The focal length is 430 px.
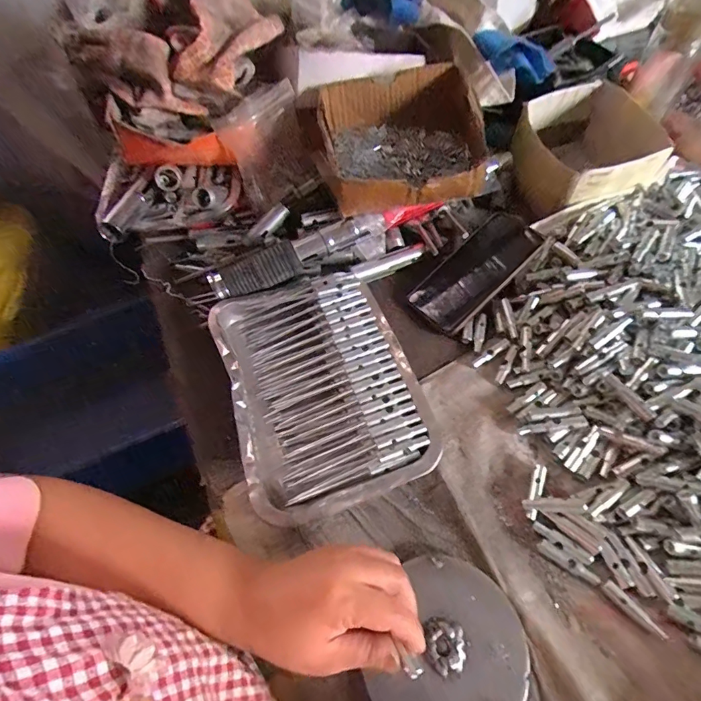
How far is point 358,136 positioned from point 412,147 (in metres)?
0.07

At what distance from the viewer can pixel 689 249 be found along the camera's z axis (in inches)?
18.20

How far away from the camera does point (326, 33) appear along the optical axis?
544 mm

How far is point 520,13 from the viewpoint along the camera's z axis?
60.3 centimetres

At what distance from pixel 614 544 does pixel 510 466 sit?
102 millimetres

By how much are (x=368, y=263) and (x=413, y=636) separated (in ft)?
1.26

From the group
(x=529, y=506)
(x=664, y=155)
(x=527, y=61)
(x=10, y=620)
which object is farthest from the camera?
(x=527, y=61)

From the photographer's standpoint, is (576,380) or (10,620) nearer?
(10,620)

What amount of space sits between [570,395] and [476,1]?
0.46 m

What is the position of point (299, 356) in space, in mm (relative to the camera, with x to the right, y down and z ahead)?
(-56, 6, 464)

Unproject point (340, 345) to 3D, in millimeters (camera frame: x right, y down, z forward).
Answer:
(-11, -5, 461)

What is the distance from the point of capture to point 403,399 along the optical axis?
422 mm

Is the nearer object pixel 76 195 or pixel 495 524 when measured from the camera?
pixel 495 524

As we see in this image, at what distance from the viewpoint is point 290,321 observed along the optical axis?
0.48 metres

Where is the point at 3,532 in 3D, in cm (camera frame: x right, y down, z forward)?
(-21.1, 11.1, 26.1)

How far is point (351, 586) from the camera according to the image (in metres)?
0.28

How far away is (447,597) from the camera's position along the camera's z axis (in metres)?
0.35

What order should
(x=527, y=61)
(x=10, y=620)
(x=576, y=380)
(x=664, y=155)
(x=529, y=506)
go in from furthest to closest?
(x=527, y=61) → (x=664, y=155) → (x=576, y=380) → (x=529, y=506) → (x=10, y=620)

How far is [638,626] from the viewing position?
1.142ft

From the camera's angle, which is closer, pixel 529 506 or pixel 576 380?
pixel 529 506

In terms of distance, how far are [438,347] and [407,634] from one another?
28.8 centimetres

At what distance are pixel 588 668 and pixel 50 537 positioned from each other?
41.3 centimetres

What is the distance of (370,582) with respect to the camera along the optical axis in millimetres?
297
